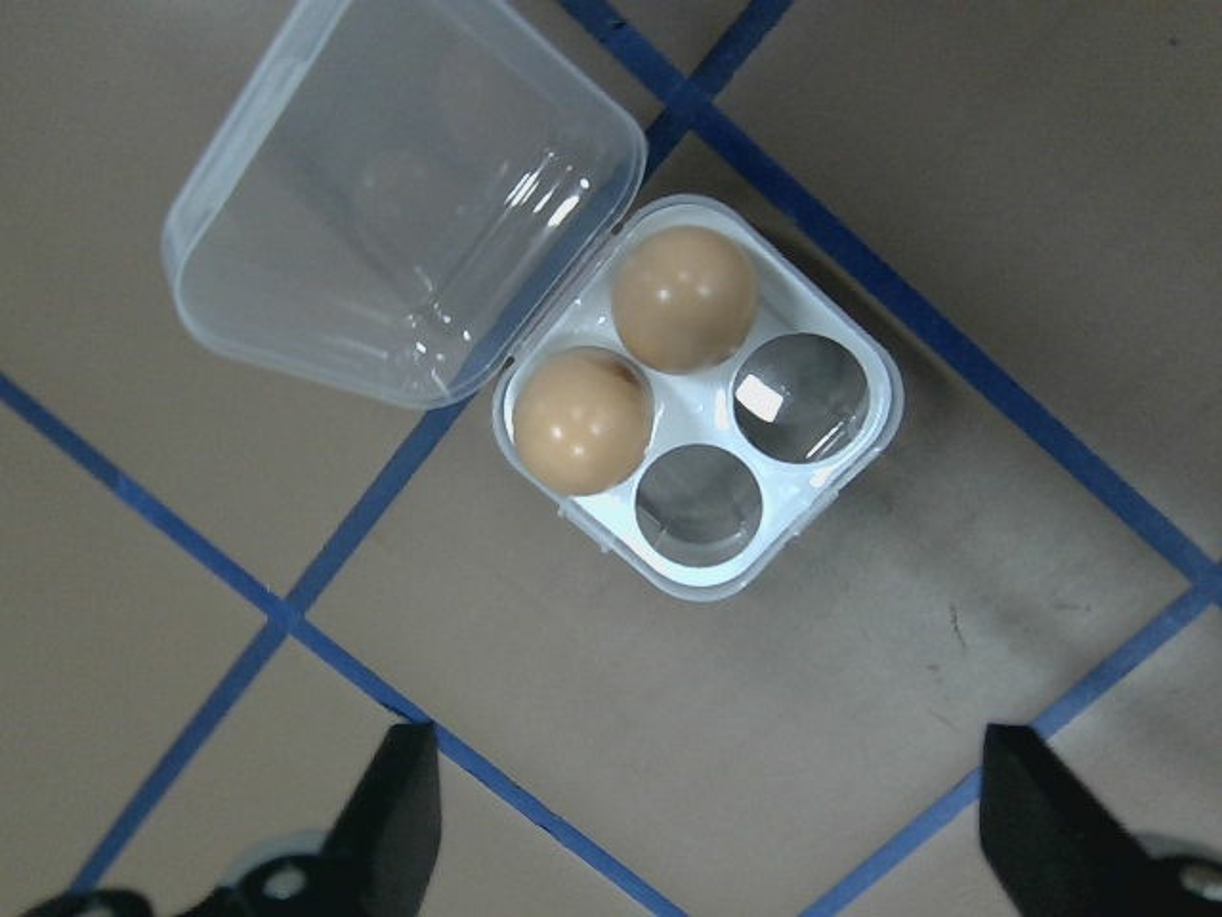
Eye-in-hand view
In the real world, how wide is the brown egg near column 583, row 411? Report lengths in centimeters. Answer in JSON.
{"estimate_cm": 4.0}
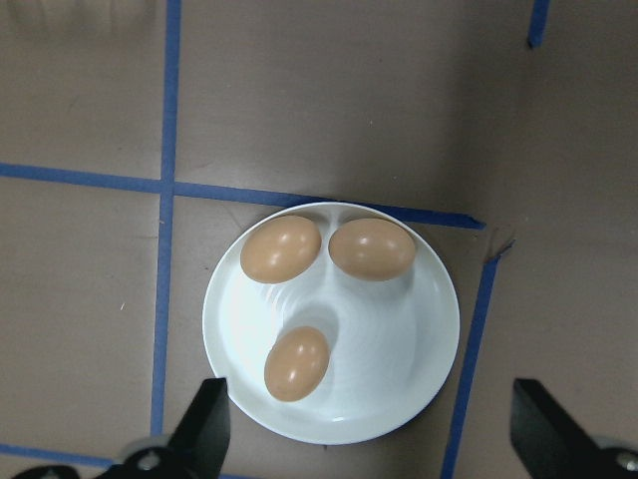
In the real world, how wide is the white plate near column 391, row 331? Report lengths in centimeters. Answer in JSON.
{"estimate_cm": 18.7}
